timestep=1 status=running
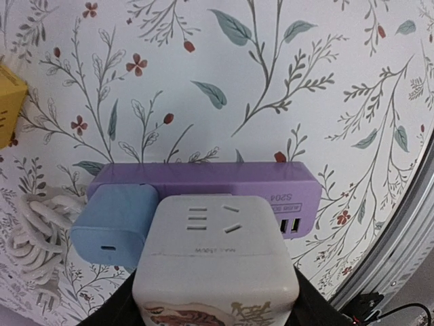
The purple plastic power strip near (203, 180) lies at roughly 13.9 cm from the camera.
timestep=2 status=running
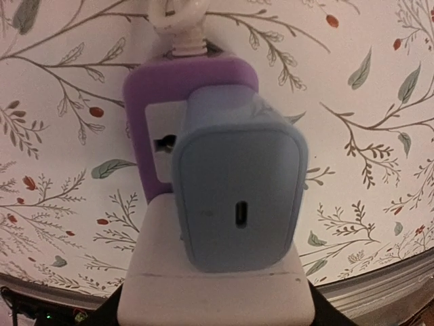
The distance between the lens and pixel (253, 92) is 6.3 cm.
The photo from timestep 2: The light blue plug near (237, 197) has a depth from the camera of 4.6 cm.
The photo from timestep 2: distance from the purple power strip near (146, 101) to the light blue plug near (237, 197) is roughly 4.7 cm
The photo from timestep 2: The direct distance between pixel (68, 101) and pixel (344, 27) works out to 14.9 cm.
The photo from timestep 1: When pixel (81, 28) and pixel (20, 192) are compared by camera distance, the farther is pixel (20, 192).
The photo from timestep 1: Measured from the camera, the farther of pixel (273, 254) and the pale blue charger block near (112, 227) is the pale blue charger block near (112, 227).
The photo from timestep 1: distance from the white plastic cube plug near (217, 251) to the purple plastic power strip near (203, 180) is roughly 6.8 cm
